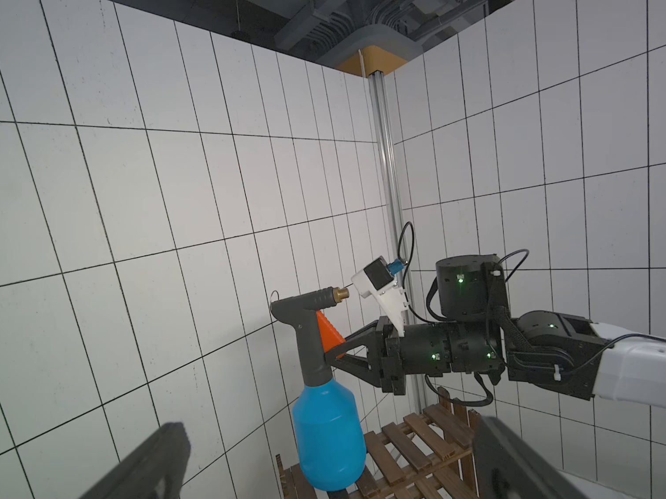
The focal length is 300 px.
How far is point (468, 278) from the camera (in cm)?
27.9
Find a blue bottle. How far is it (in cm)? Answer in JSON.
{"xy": [330, 437], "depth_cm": 36.6}
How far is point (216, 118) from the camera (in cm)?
47.2
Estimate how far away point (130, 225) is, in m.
0.387
